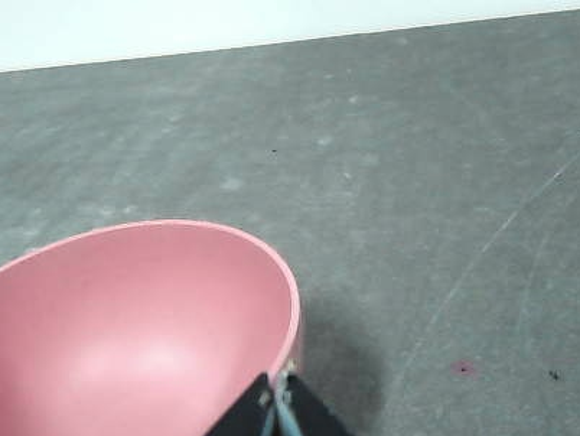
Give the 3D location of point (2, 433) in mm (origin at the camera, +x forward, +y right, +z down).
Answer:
(222, -101, 76)

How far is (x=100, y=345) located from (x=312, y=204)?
19.0 centimetres

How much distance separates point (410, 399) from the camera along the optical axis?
10.83 inches

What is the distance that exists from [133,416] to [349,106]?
36.6cm

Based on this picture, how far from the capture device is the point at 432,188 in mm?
424

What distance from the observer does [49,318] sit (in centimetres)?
27.3

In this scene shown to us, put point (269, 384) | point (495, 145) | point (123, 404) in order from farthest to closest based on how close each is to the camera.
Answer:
point (495, 145) > point (123, 404) > point (269, 384)

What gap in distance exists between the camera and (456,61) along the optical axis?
0.617m

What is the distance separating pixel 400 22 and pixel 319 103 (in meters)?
0.210

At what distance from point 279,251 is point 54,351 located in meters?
0.156

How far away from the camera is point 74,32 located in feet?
2.577

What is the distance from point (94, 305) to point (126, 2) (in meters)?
0.563

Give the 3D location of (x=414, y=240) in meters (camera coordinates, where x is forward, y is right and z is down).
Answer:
(0.377, 0.072, 0.013)

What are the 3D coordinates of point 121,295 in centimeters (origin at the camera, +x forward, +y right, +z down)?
(28.6, -7.5, 3.4)

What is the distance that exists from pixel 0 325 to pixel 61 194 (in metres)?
0.261

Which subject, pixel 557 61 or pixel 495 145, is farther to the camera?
pixel 557 61

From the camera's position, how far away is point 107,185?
500mm

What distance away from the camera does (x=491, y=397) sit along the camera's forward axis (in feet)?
0.885

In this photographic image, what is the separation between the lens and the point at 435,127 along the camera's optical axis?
50.2 centimetres

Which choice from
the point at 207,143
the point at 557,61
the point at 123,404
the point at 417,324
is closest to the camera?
the point at 123,404

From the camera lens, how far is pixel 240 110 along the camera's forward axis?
596mm

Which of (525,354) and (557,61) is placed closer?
(525,354)
